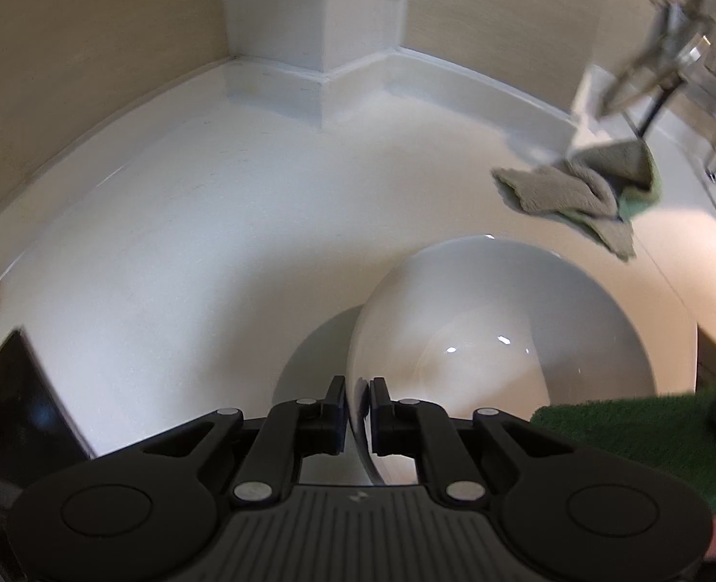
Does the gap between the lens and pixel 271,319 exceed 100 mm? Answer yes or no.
Yes

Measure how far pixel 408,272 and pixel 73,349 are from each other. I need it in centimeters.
24.6 cm

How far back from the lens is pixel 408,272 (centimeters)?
18.1 cm

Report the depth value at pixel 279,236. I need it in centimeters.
27.3 cm

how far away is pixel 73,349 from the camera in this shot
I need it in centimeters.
20.6 cm

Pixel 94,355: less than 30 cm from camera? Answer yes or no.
Yes

